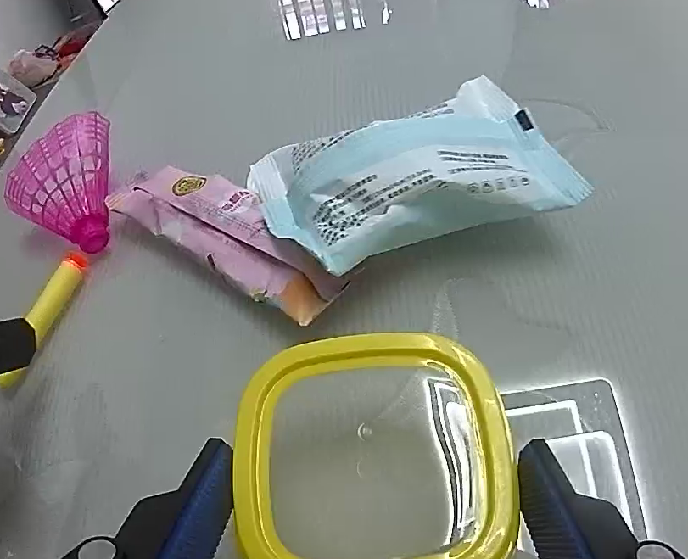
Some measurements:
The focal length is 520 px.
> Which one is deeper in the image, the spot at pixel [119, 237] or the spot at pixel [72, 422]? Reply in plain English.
The spot at pixel [119, 237], by depth.
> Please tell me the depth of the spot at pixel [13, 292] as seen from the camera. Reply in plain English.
The depth is 23.3 centimeters.
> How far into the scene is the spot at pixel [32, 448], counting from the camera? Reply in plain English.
I'd estimate 17.5 centimeters.
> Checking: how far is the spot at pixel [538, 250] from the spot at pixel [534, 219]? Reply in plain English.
Best guess: 1.7 centimeters.
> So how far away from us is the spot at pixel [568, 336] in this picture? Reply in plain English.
I'd say 16.5 centimeters.
